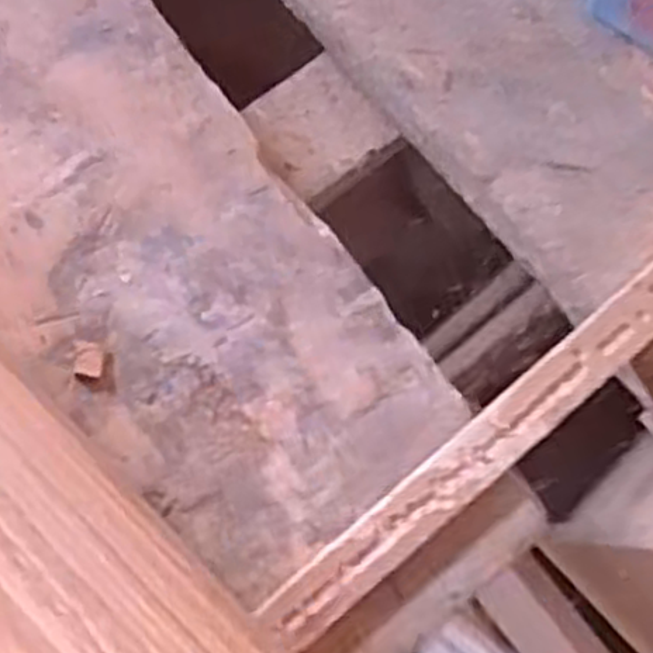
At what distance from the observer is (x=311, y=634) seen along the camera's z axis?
1.376 feet

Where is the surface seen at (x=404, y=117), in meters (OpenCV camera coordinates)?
(0.039, -0.103, 0.489)

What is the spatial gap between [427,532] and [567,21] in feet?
0.845

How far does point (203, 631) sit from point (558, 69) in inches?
12.28

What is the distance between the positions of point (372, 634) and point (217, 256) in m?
0.168

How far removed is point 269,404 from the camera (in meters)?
0.444

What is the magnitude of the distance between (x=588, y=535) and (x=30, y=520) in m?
0.348

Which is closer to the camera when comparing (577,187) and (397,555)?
(397,555)

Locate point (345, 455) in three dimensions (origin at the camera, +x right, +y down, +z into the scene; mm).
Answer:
(7, 53, 442)

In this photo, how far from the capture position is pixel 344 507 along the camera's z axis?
1.437ft

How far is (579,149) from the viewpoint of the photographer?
48.4 centimetres

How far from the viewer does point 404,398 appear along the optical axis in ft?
1.475

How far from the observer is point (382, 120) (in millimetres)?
515

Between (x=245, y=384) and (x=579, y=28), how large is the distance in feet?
0.803

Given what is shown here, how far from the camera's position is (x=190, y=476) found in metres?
0.437

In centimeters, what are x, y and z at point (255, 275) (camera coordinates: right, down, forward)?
(-3.2, -2.4, 45.3)

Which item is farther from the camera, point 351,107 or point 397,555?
point 351,107

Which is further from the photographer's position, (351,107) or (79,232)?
(351,107)

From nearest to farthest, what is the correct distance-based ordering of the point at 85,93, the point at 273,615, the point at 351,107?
the point at 273,615
the point at 85,93
the point at 351,107

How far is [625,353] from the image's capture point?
457 mm

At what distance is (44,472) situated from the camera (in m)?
0.342

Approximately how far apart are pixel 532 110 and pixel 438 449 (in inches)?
6.68

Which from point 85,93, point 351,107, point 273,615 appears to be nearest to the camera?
point 273,615
